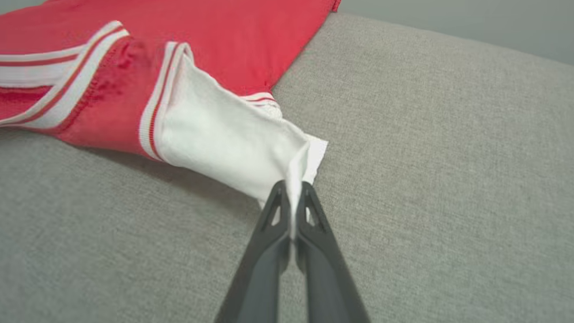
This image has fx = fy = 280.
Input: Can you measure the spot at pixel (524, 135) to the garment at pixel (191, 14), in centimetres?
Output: 32.4
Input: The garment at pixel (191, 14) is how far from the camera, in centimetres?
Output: 29.2
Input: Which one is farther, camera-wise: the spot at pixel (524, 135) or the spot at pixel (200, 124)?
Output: spot at pixel (524, 135)
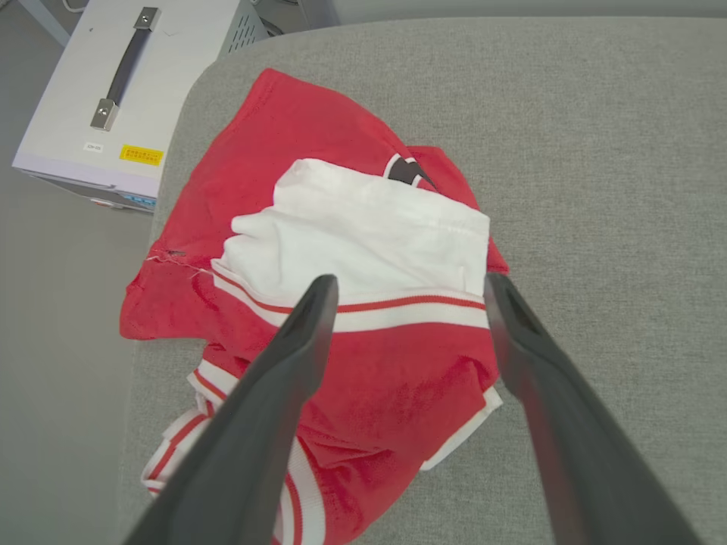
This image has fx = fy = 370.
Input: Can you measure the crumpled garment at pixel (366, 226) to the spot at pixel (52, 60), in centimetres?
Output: 102.1
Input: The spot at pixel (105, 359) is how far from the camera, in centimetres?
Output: 67.7
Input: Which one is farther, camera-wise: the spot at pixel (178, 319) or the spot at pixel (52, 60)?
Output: spot at pixel (52, 60)
